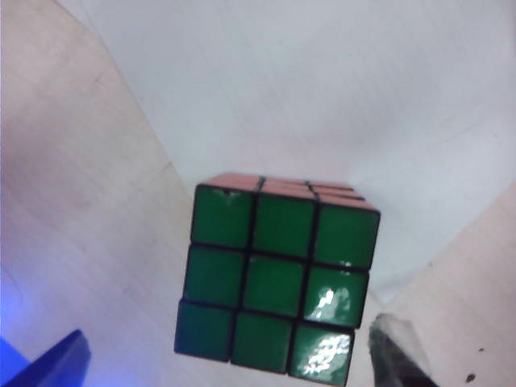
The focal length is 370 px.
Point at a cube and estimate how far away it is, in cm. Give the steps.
Position in the image: (278, 286)
Edge pixels: (188, 256), (366, 289)
Apparent span = √((366 − 188)² + (289 − 256)²) = 181 px
Physical span ≈ 5.8 cm
Distance from the camera = focal length × physical span ÷ apparent span = 370 × 5.8 ÷ 181 = 11.9 cm
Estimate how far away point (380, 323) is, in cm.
17.7
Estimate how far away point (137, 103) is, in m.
0.172
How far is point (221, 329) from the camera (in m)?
0.122
